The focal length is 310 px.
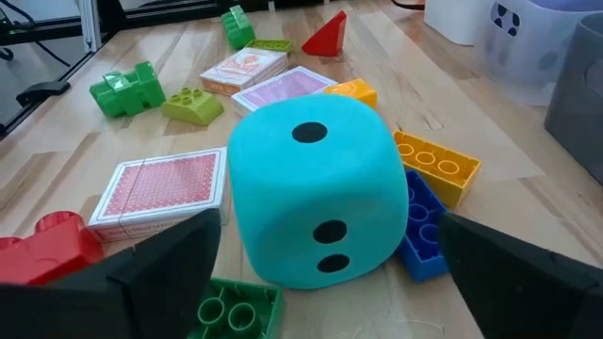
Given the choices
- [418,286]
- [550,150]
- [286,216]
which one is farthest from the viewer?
[550,150]

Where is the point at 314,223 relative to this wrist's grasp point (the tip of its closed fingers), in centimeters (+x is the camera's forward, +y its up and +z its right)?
(2.1, -0.3, -0.6)

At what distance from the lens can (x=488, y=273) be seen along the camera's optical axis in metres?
0.082

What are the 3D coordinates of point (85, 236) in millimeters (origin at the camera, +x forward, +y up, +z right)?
(186, -40, -133)

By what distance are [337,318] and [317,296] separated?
0.64 inches

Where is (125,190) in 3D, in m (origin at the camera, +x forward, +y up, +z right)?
(0.219, -0.014, -0.127)

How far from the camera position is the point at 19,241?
0.183 meters

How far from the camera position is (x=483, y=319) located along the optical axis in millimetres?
84

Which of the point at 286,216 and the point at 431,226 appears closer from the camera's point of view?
the point at 286,216

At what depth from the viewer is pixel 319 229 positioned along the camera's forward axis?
0.436 feet

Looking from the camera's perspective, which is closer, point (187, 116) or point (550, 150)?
point (550, 150)

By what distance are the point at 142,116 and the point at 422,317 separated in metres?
0.327

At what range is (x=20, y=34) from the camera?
547mm

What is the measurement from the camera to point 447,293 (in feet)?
0.538

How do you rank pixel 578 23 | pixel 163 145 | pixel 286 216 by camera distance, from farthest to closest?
pixel 163 145 > pixel 578 23 > pixel 286 216

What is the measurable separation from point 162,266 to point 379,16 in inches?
21.40

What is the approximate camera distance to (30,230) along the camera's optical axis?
0.743 feet

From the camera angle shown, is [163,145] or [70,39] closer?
[163,145]

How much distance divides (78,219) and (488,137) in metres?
0.310

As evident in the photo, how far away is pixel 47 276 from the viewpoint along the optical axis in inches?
6.36

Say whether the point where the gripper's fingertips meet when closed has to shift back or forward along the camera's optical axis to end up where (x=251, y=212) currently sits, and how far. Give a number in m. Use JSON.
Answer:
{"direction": "forward", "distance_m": 0.020}

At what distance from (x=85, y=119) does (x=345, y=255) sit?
344 millimetres

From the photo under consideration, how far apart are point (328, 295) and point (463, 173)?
0.387ft

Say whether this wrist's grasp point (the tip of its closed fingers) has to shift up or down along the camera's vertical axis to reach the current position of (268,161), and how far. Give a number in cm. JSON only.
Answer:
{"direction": "up", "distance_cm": 2.3}

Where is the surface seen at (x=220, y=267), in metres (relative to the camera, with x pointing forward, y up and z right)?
(0.188, -0.059, -0.050)

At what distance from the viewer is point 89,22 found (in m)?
0.512

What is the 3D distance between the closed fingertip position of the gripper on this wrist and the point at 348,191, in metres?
0.019
